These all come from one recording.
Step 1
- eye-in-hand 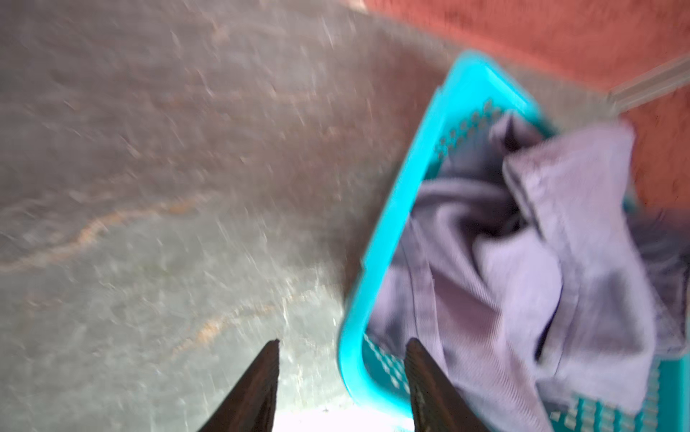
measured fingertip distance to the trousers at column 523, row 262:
184 mm.
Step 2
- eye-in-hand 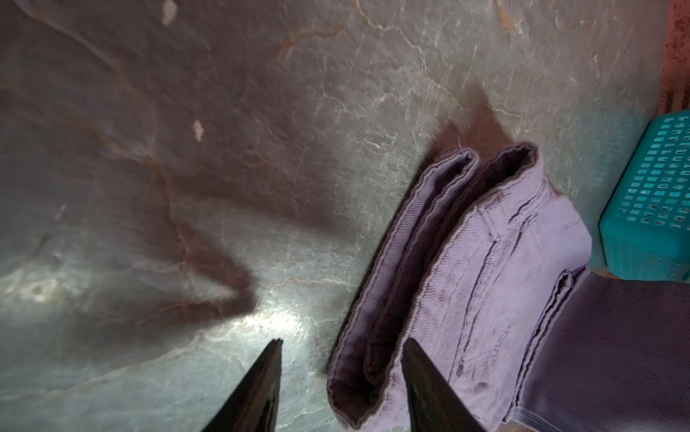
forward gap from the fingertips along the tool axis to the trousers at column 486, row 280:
63 mm.
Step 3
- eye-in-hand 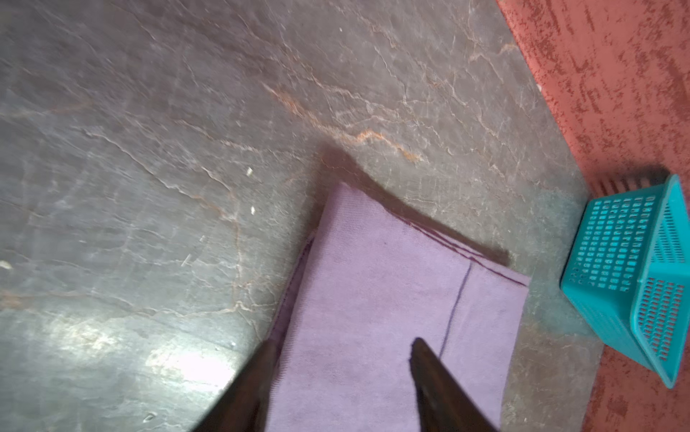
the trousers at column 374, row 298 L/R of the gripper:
Right.
